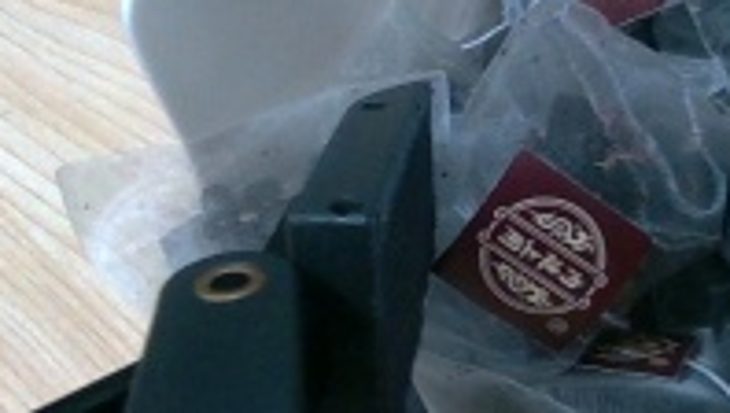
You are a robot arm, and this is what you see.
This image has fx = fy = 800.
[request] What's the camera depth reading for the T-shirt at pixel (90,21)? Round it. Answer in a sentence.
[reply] I can't spot any T-shirt.
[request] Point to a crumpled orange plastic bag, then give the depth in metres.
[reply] I can't tell, because I don't see any crumpled orange plastic bag.
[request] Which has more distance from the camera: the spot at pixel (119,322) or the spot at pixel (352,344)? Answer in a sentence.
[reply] The spot at pixel (119,322) lies farther out.
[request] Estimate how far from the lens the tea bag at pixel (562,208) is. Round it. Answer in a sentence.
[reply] I'd say 0.08 metres.
